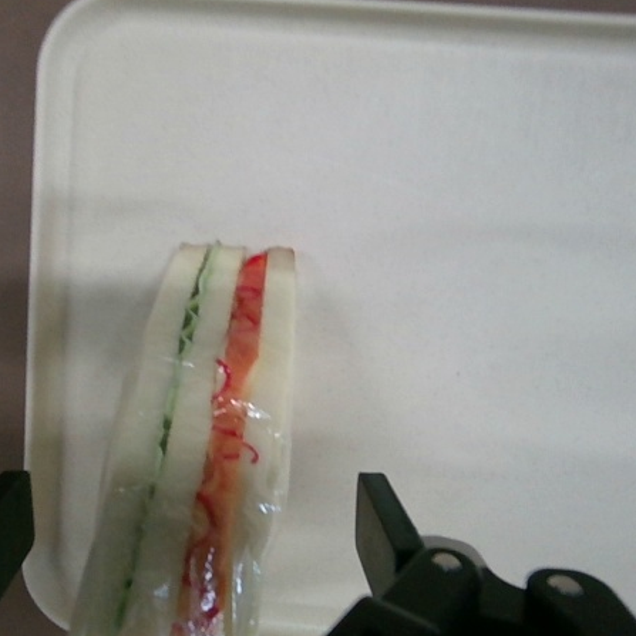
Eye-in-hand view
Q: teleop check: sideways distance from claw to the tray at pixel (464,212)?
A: 101 millimetres right
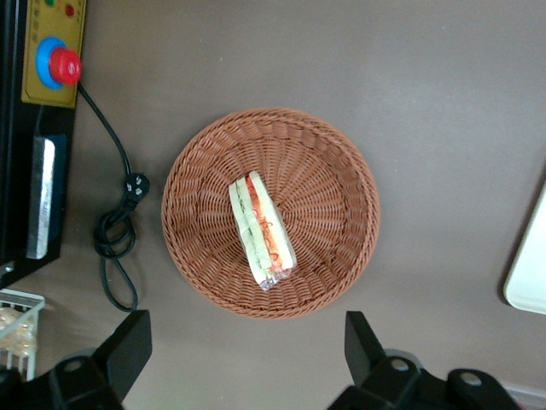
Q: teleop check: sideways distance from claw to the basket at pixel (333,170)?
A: 96 millimetres right
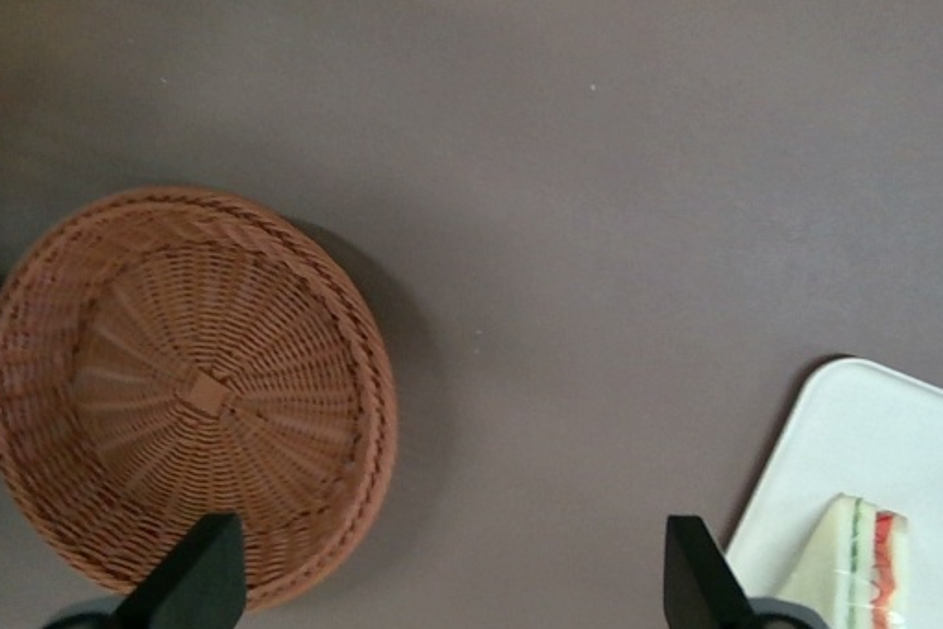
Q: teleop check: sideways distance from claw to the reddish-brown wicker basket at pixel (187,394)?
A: 220 millimetres left
